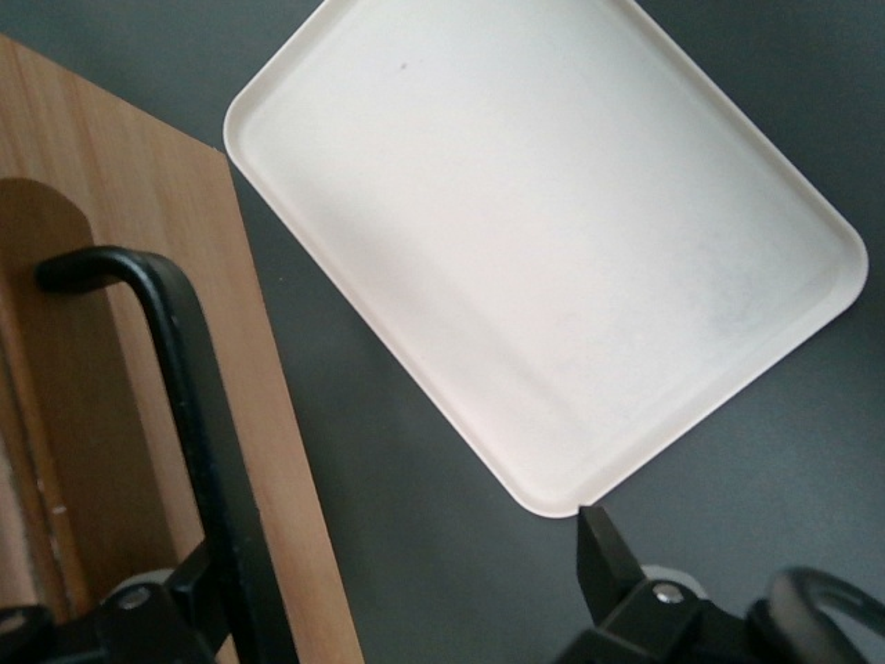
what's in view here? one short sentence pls A pale tray, a wooden piece with a black handle, a dark grey surface and black gripper parts.
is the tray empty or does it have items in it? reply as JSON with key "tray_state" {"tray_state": "empty"}
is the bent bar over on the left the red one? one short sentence No, the bent bar on the left is black.
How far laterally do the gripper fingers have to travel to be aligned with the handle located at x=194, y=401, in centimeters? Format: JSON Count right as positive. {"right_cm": -4.4}
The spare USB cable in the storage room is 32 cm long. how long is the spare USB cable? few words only 32 cm
